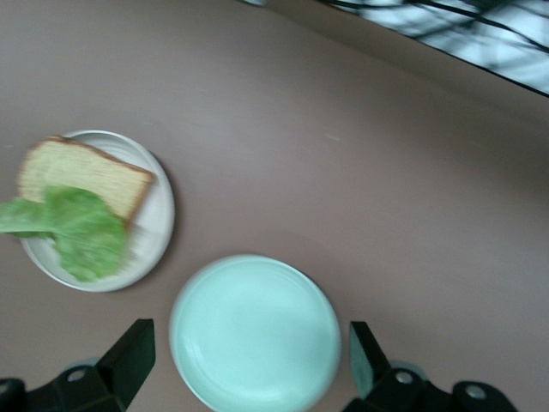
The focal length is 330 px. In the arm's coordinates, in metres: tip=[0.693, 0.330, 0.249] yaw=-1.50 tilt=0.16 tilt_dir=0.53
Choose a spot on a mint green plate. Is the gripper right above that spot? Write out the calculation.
Mint green plate: at (256, 341)
Going straight down, the gripper lands at: (279, 263)
Gap right in the picture ≈ -0.032 m
Gap up in the picture ≈ -0.099 m
Picture right, in the arm's axes = (cos(yaw), sin(yaw)) = (cos(-1.50), sin(-1.50)) = (0.071, -0.997)
Picture up, in the arm's axes = (-sin(yaw), cos(yaw)) = (0.997, 0.071)
Move = gap right × picture right + gap up × picture up = -0.032 × (0.071, -0.997) + (-0.099) × (0.997, 0.071) = (-0.101, 0.025) m
Goal = tip + move = (0.693, 0.330) + (-0.101, 0.025) = (0.592, 0.355) m
Distance to move = √((-0.101)² + 0.025²) = 0.104 m
Lined up (within 0.02 m)? 0.104 ≥ 0.02, so no
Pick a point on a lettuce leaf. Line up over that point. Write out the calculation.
Lettuce leaf: at (73, 216)
Going straight down, the gripper lands at: (279, 263)
Gap right in the picture ≈ -0.240 m
Gap up in the picture ≈ 0.058 m
Picture right, in the arm's axes = (cos(yaw), sin(yaw)) = (cos(-1.50), sin(-1.50)) = (0.071, -0.997)
Picture up, in the arm's axes = (-sin(yaw), cos(yaw)) = (0.997, 0.071)
Move = gap right × picture right + gap up × picture up = -0.240 × (0.071, -0.997) + 0.058 × (0.997, 0.071) = (0.041, 0.243) m
Goal = tip + move = (0.693, 0.330) + (0.041, 0.243) = (0.734, 0.573) m
Distance to move = √(0.041² + 0.243²) = 0.246 m
Lined up before moving (within 0.02 m)? 0.246 ≥ 0.02, so no
